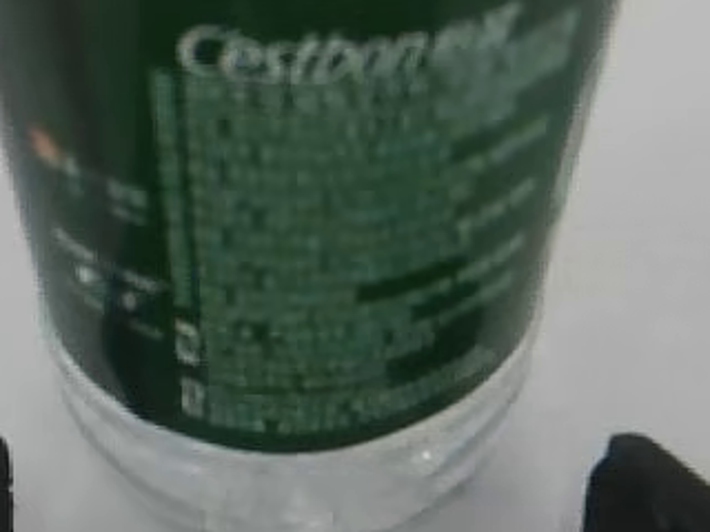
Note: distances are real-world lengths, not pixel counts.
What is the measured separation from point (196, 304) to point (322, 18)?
1.18 inches

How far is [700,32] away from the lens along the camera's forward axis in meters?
0.199

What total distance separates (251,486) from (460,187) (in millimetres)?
43

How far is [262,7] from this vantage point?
0.069 meters

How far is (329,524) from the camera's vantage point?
12.1 cm

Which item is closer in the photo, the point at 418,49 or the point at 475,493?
the point at 418,49

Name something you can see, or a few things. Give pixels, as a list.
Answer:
- clear ribbed green-labelled water bottle (298,209)

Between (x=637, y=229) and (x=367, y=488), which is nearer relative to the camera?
(x=367, y=488)

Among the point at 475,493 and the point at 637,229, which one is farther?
the point at 637,229

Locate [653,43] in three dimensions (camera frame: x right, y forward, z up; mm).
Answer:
(53, 197, 40)

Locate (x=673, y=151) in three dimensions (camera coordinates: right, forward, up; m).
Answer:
(0.051, 0.177, 0.018)

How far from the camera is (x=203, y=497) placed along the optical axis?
0.384ft

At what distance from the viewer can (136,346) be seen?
0.320 feet

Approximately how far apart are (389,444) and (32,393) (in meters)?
0.053

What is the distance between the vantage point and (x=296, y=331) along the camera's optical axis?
9.2 centimetres

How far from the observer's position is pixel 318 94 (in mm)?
75

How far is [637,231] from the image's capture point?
0.165 m
